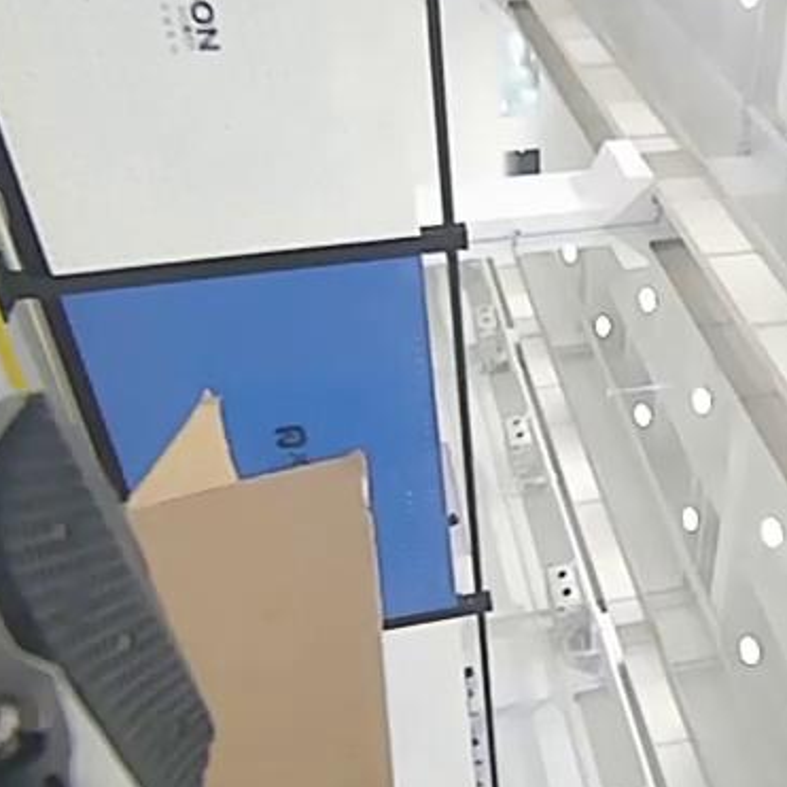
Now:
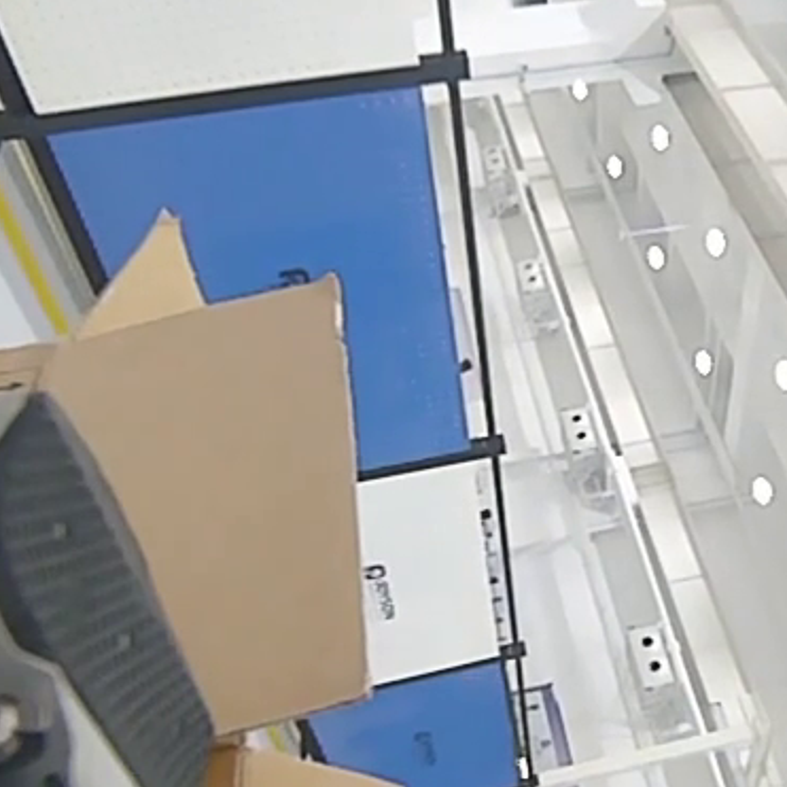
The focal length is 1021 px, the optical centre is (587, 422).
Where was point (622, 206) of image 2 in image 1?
[610, 365]
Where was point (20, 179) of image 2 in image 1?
[31, 336]
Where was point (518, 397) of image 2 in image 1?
[505, 553]
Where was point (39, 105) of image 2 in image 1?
[55, 266]
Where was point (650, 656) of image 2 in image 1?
out of view
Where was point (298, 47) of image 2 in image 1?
[307, 216]
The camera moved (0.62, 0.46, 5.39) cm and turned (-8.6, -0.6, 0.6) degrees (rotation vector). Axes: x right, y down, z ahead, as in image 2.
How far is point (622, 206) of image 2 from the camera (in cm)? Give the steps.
In image 1: (610, 365)
Lens distortion: small
Corrected for the turn = (610, 365) rotated by (8.6, 0.6, -0.6) degrees = (620, 208)
Disparity in x = 620 - 622 = -2 px, too small to triangulate
Depth ~ 748.9 cm
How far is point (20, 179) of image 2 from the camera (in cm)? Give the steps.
In image 1: (31, 336)
Lens distortion: too large to triangulate
Depth ~ 258.3 cm
